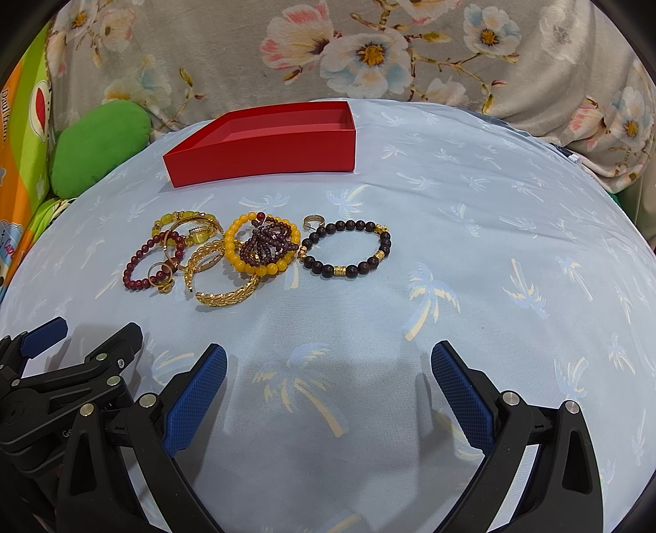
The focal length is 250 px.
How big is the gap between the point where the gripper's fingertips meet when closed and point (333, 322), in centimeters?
1.7

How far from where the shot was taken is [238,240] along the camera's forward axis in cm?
18.1

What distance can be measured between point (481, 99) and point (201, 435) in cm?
81.3

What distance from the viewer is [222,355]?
4.27 inches

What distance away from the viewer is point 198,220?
21.9 cm

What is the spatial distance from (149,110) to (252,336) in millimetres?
814

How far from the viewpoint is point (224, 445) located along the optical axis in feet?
0.312

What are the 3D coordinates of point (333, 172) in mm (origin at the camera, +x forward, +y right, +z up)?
(272, 4, 117)

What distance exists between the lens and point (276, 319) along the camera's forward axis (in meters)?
0.145

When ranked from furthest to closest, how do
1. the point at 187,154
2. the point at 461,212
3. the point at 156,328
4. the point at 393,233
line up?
the point at 187,154 → the point at 461,212 → the point at 393,233 → the point at 156,328

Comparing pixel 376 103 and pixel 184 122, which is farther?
pixel 184 122

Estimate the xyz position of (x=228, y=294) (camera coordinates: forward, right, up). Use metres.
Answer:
(0.153, -0.064, -0.012)

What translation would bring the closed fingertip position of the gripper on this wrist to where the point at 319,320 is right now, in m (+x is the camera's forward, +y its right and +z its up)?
(0.015, -0.007, 0.011)

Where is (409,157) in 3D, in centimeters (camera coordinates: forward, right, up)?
(31.0, 10.9, 16.2)

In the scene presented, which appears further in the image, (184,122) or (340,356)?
(184,122)

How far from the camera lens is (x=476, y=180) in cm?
26.8

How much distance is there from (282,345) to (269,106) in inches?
17.95

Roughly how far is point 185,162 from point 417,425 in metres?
0.338

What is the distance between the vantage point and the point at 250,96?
1.709 ft

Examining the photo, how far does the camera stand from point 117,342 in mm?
101

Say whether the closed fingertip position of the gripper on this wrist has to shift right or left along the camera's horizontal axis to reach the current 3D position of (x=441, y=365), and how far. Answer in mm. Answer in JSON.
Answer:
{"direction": "right", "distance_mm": 48}

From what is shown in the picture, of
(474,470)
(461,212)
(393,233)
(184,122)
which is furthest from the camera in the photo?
(184,122)

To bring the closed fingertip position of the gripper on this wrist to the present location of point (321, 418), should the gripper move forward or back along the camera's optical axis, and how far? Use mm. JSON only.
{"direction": "back", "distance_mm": 23}

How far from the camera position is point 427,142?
361mm

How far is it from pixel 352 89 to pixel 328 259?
572 mm

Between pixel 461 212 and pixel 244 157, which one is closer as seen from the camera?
pixel 461 212

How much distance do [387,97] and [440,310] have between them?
620 millimetres
